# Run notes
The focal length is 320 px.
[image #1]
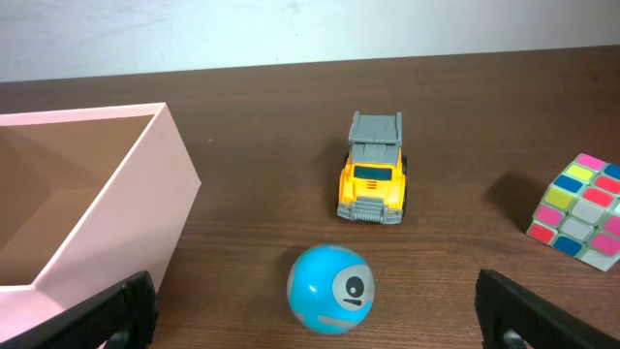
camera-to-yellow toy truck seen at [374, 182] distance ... 27 cm
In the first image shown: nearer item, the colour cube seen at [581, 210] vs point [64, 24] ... the colour cube seen at [581, 210]
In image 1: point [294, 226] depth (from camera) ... 30 cm
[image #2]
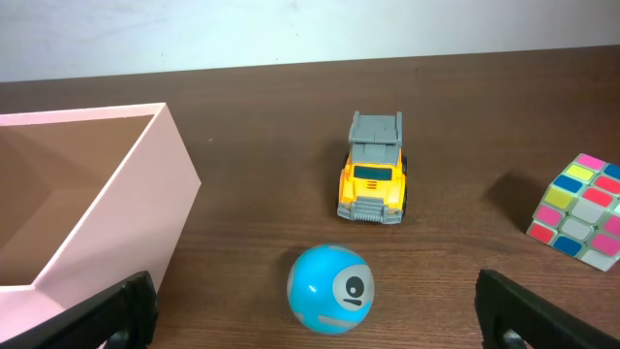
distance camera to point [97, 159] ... 34 cm
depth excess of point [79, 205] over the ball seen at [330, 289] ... 15 cm
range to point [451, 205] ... 30 cm
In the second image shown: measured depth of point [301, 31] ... 56 cm
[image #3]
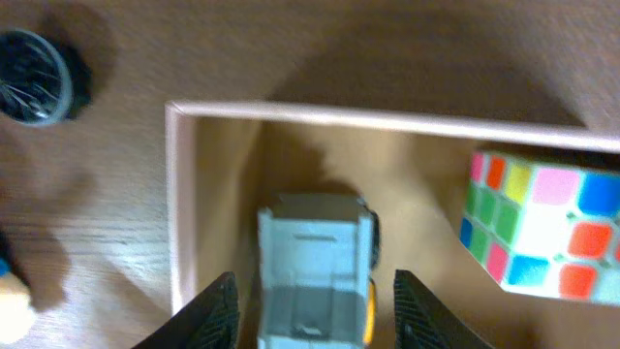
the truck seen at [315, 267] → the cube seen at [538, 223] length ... 10 cm
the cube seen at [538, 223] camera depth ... 13 cm
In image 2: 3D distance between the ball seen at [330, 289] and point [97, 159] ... 29 cm
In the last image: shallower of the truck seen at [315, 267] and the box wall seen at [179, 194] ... the box wall
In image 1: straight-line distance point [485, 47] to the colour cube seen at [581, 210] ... 43 cm
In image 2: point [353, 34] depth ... 56 cm
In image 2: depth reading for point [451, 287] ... 24 cm
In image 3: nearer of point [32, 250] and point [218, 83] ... point [218, 83]
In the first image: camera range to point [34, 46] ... 61 cm
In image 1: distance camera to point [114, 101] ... 55 cm
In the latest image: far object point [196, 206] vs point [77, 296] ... point [77, 296]
